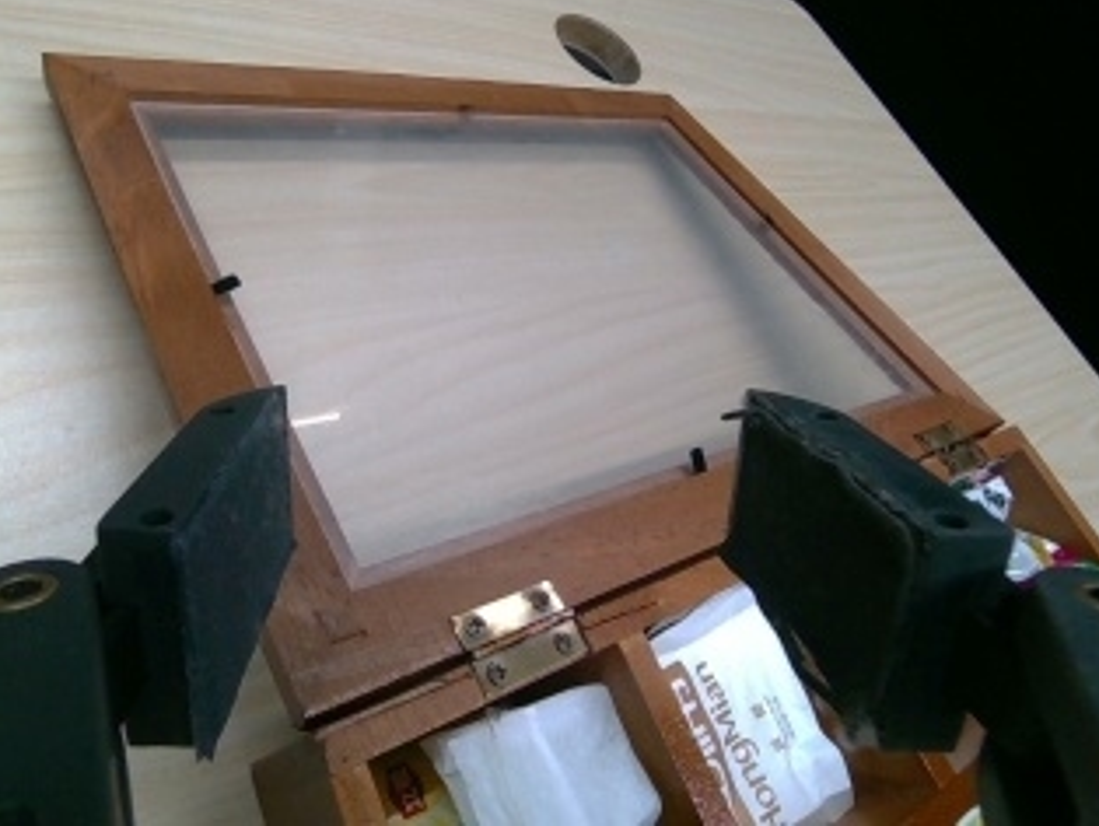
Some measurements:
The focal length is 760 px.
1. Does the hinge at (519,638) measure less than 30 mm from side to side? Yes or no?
Yes
